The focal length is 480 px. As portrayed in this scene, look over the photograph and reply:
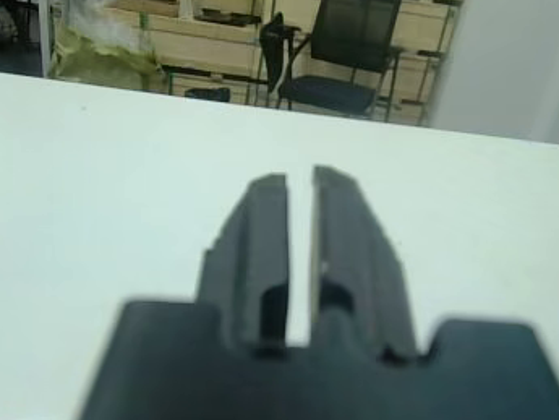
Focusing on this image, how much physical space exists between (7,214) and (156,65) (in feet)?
7.672

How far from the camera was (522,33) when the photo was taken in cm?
246.4

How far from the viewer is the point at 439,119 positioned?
268.1 cm

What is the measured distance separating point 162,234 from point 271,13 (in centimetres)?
255.2

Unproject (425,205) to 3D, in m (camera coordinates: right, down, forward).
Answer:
(0.146, -0.005, 0.473)

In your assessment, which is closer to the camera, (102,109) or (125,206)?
(125,206)

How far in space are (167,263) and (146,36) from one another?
2416 mm

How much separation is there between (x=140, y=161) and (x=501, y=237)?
1.147 feet

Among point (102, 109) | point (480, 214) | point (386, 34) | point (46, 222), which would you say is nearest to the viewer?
point (46, 222)

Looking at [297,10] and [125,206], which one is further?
[297,10]

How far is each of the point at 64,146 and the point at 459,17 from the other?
2.597 meters

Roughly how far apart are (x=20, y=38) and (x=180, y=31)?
4.776 ft

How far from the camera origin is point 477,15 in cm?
246.6

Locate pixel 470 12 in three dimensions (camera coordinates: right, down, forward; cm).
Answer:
(98.9, -102.3, 246.7)

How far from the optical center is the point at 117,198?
0.399 m

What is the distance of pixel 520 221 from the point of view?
1.531ft

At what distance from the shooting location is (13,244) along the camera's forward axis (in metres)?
0.319

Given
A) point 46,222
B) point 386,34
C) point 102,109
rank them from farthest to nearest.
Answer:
point 386,34, point 102,109, point 46,222

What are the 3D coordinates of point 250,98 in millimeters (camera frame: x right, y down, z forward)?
(-162, -624, 2690)

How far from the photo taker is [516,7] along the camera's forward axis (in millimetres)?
2425

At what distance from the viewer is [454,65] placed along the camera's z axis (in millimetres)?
2570

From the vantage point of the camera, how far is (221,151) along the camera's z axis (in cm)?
53.4

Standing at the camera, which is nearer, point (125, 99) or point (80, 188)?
point (80, 188)
